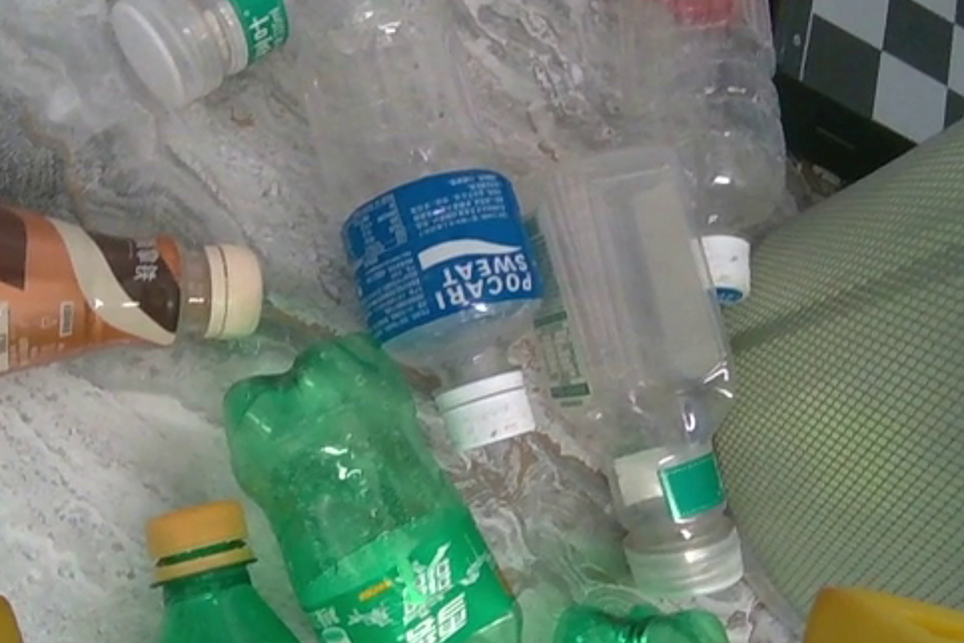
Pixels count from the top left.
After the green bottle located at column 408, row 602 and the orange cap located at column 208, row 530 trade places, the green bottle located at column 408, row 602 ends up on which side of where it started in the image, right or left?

Left

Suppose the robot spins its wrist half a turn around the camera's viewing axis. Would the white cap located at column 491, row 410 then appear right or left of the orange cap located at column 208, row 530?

Left

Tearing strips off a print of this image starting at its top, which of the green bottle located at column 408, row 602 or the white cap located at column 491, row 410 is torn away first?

The white cap

